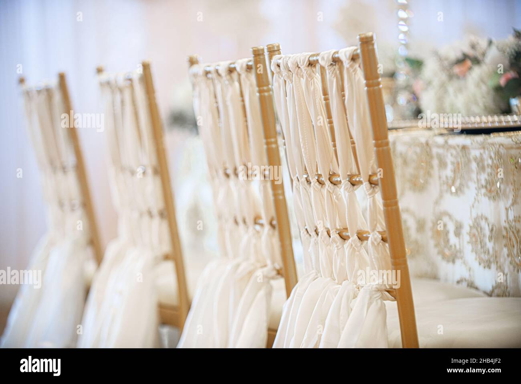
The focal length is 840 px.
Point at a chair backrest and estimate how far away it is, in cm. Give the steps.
Position in the image: (344, 161)
Edges: (313, 57), (404, 346)
Span in the image = sqrt((404 - 313)^2 + (346 - 57)^2) = 303 px
Real span ≈ 51.3 cm
Distance from the camera = focal length * real span / span in the image = 840 * 51.3 / 303 = 142.2 cm
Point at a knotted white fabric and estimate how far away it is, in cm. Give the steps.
Position in the image: (330, 206)
Edges: (320, 56), (343, 346)
Span in the image = sqrt((343 - 320)^2 + (346 - 56)^2) = 291 px
Real span ≈ 50.8 cm
Distance from the camera = focal length * real span / span in the image = 840 * 50.8 / 291 = 146.6 cm
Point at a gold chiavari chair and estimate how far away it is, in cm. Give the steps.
Position in the image: (373, 179)
Edges: (334, 56), (418, 346)
Span in the image = sqrt((418 - 334)^2 + (346 - 56)^2) = 302 px
Real span ≈ 49.4 cm
Distance from the camera = focal length * real span / span in the image = 840 * 49.4 / 302 = 137.4 cm
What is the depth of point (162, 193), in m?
1.869
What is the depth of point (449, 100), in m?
1.945
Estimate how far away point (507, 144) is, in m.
1.491
